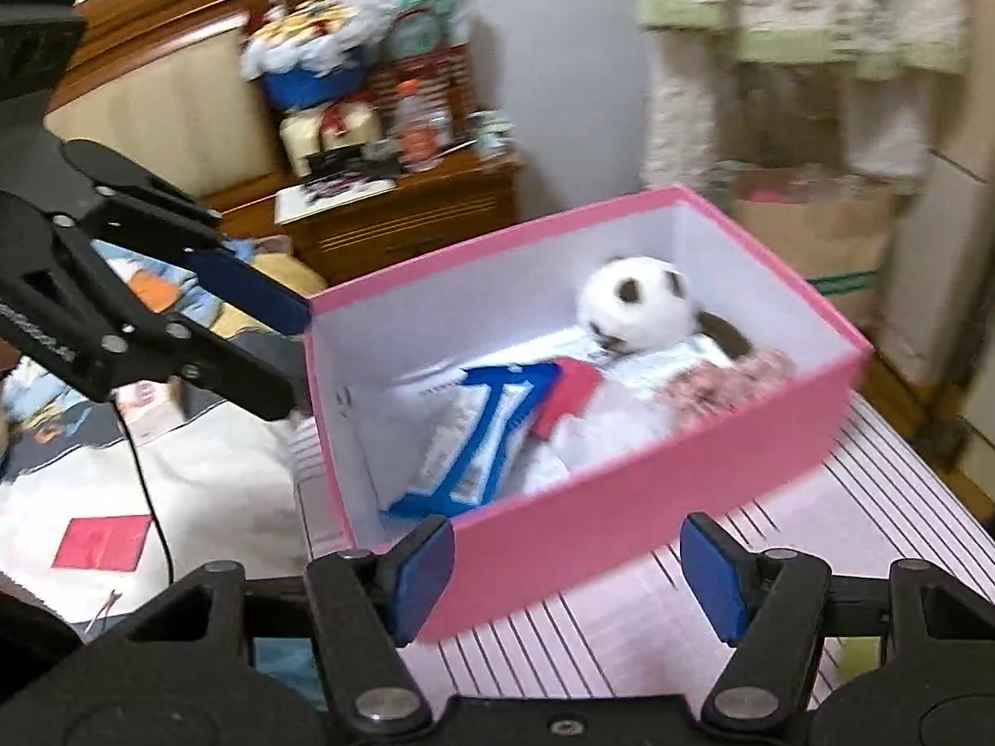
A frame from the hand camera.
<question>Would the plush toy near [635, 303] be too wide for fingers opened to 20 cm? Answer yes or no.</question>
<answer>no</answer>
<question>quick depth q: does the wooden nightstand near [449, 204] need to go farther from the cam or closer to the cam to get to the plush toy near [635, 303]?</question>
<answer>closer</answer>
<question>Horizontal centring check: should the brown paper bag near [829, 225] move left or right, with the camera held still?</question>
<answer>left</answer>
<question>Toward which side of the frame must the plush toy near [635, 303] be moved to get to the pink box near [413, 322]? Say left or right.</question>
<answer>left</answer>
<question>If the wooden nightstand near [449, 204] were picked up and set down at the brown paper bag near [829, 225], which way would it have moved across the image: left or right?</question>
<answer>right</answer>
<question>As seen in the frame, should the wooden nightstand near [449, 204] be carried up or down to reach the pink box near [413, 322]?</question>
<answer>down</answer>
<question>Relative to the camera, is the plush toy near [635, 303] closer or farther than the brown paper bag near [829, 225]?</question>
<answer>closer</answer>
